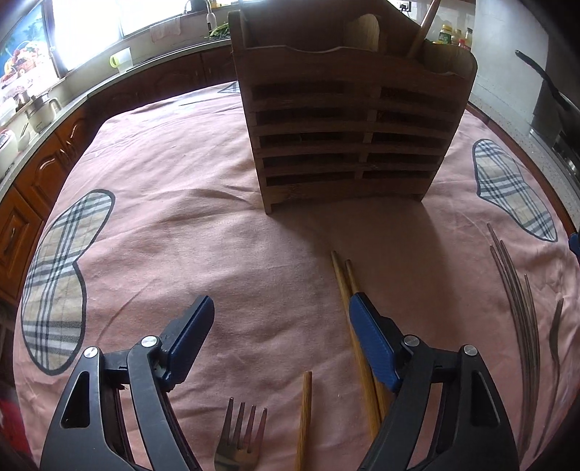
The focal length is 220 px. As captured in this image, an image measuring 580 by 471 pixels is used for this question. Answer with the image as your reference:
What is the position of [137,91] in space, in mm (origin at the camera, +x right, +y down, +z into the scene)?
(-790, -770, 794)

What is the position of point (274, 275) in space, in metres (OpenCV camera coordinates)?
(-0.009, 0.024, 0.136)

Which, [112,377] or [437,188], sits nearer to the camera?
[112,377]

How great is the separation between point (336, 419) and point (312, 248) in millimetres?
107

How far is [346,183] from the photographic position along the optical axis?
0.499 feet

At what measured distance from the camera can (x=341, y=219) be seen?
0.16 metres

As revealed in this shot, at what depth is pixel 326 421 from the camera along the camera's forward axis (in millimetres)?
86

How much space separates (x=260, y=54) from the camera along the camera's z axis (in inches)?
3.01

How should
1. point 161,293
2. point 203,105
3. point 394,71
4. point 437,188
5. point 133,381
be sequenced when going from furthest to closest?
point 203,105 → point 437,188 → point 161,293 → point 394,71 → point 133,381

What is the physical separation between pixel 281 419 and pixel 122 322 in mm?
116

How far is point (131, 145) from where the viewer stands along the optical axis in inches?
9.52

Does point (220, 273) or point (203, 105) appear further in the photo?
point (203, 105)

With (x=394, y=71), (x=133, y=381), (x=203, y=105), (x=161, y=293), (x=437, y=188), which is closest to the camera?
(x=133, y=381)

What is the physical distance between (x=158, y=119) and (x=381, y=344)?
0.40m

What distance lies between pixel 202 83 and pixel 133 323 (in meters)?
1.21

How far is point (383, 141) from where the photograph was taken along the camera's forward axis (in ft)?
0.41

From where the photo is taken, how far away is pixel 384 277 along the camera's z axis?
0.13m

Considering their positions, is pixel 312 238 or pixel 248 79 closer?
pixel 248 79

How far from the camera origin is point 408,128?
11.5 cm

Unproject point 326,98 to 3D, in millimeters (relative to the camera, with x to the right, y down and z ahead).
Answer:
(19, -70, 99)

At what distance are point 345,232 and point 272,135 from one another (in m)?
0.08

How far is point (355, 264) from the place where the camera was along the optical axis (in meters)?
0.14

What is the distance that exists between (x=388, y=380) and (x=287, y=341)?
0.209 ft
